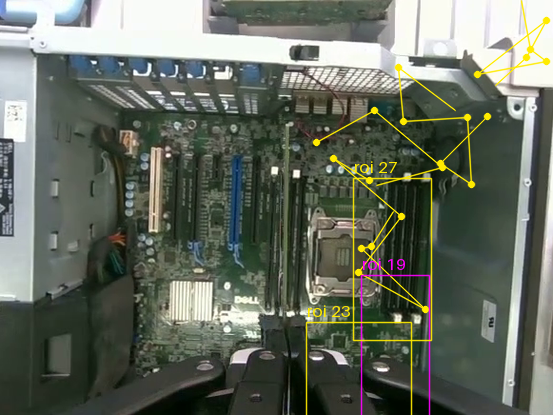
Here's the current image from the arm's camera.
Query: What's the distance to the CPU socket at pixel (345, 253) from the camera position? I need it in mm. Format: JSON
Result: {"value_mm": 397}
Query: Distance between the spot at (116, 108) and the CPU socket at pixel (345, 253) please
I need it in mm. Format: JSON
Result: {"value_mm": 276}
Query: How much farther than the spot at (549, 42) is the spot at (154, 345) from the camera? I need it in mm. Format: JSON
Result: {"value_mm": 141}
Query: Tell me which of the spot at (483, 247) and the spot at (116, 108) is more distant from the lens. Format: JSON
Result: {"value": "spot at (116, 108)"}
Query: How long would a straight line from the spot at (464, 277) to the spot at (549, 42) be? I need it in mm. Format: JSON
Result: {"value_mm": 190}
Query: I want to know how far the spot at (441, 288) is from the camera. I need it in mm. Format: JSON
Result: {"value_mm": 375}
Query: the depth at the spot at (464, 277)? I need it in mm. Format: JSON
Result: {"value_mm": 332}
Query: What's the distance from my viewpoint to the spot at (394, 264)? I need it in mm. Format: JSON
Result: {"value_mm": 400}
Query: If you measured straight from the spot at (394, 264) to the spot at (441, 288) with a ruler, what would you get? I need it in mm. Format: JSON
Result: {"value_mm": 51}
